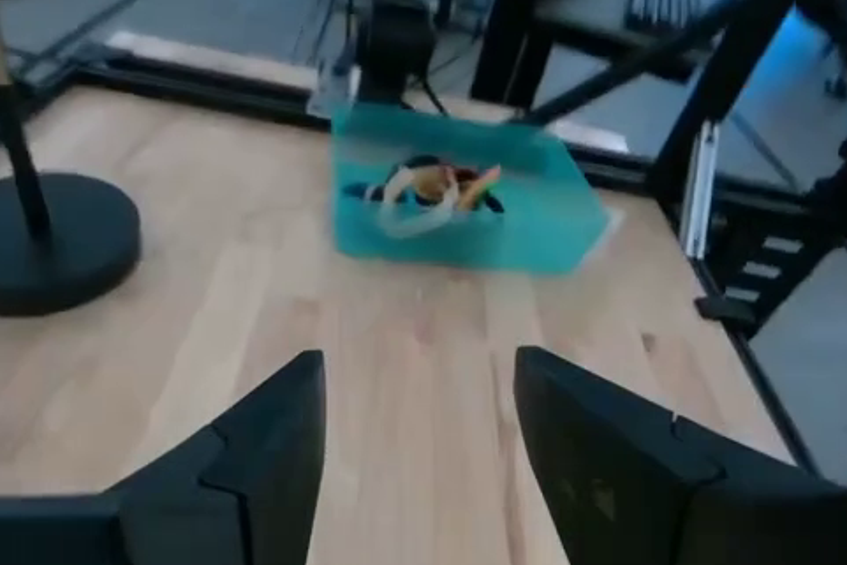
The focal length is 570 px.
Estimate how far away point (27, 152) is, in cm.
40.2
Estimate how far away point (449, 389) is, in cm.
42.4
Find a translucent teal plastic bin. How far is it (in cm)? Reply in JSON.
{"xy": [537, 240], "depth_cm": 51.6}
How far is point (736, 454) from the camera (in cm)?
6.4
